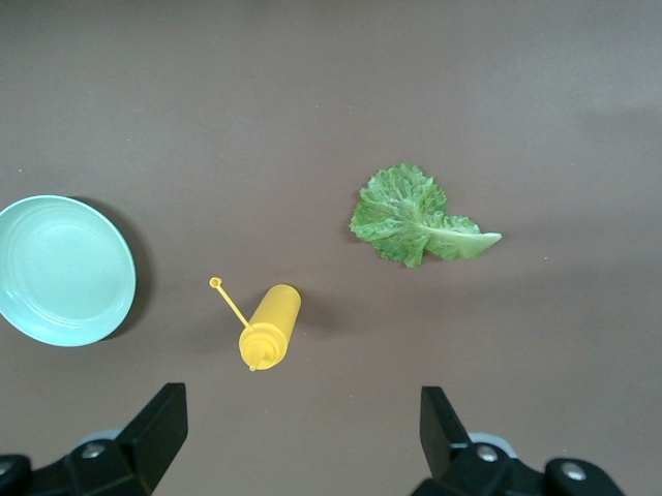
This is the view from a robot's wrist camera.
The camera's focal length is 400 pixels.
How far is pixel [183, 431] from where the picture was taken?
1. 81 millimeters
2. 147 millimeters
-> 2
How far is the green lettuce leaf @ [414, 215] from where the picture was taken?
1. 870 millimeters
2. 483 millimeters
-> 2
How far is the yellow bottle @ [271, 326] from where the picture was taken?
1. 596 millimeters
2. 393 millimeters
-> 2
